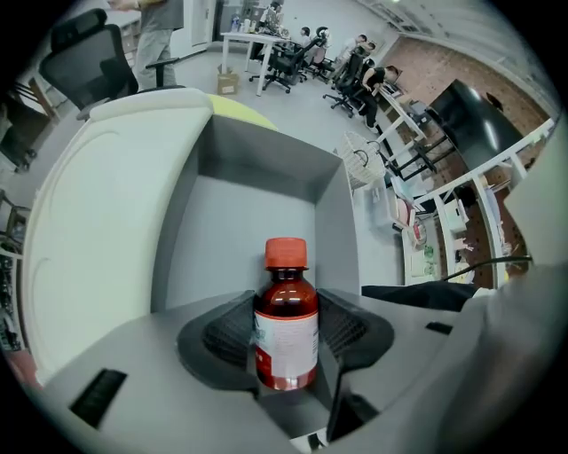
distance from camera to pixel 354,114 (m)?
Answer: 1.95
distance from camera to pixel 384,176 (m)?
Answer: 1.09
distance from camera to pixel 384,209 (m)?
Answer: 1.04
distance from camera to pixel 288,113 (m)?
Answer: 1.34
distance from camera to pixel 273,118 (m)?
Answer: 1.24
distance from camera to pixel 366,129 (m)?
Answer: 1.96
